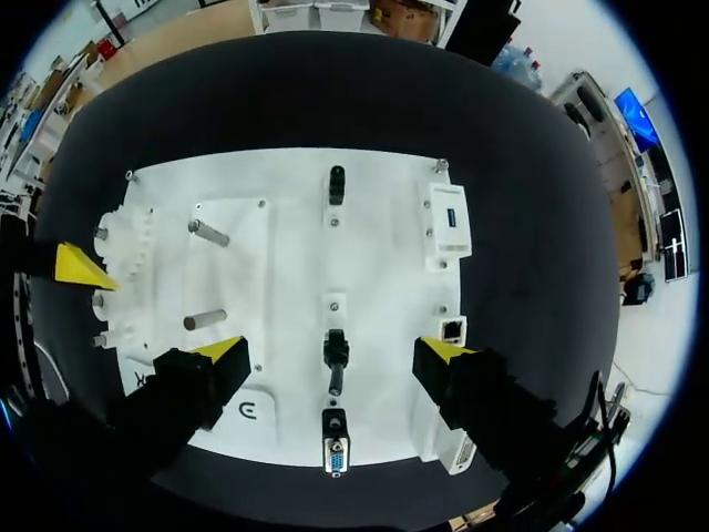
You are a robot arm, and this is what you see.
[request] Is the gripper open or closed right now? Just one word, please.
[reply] Open
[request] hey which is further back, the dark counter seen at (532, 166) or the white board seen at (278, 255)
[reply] the dark counter
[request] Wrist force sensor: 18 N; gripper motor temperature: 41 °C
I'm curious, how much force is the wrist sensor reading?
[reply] The wrist force sensor reads 18 N.
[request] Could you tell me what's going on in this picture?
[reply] A robot's black gripper with yellow tips is over a white board fitted with connectors, metal pegs and gears, which lies on a dark surface in a cluttered room.
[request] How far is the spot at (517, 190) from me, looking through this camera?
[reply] 0.173 metres
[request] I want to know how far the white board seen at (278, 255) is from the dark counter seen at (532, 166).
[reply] 0.270 metres
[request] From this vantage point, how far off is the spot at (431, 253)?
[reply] 0.143 metres
